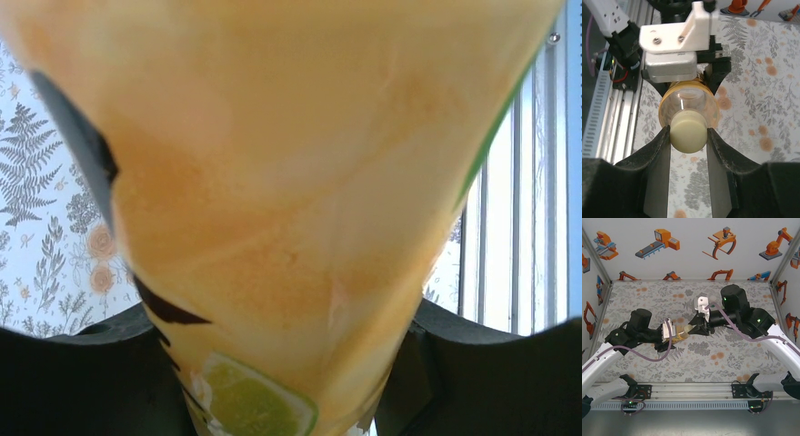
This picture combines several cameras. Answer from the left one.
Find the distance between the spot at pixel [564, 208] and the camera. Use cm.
33.3 cm
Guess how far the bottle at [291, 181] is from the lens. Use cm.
5.0 cm
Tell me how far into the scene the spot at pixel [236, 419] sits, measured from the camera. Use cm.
7.7 cm
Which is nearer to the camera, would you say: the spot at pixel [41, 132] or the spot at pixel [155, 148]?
The spot at pixel [155, 148]
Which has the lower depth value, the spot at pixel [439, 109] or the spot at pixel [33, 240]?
The spot at pixel [439, 109]
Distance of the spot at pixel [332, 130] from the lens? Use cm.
4.8 cm
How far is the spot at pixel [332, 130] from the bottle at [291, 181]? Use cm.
0.9 cm
